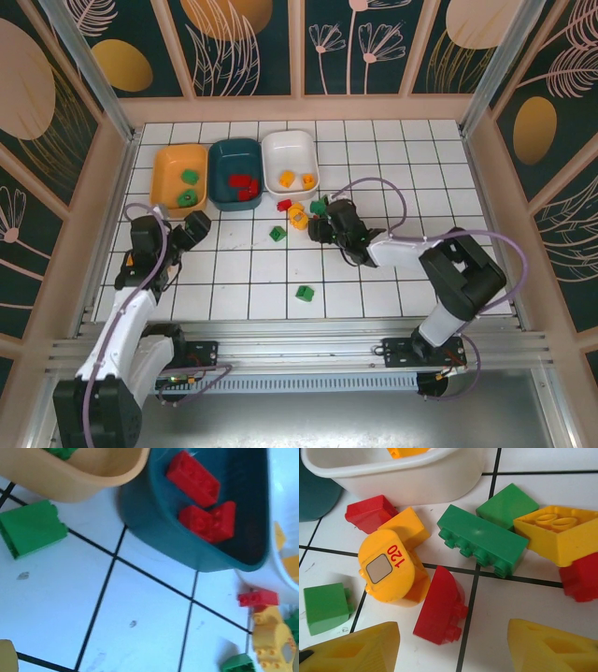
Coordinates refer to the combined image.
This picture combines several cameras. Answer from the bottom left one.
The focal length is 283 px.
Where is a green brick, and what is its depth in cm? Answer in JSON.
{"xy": [31, 527], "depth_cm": 19.7}
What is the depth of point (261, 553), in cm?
28.7
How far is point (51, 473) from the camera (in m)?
0.179
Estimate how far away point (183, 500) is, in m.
0.325
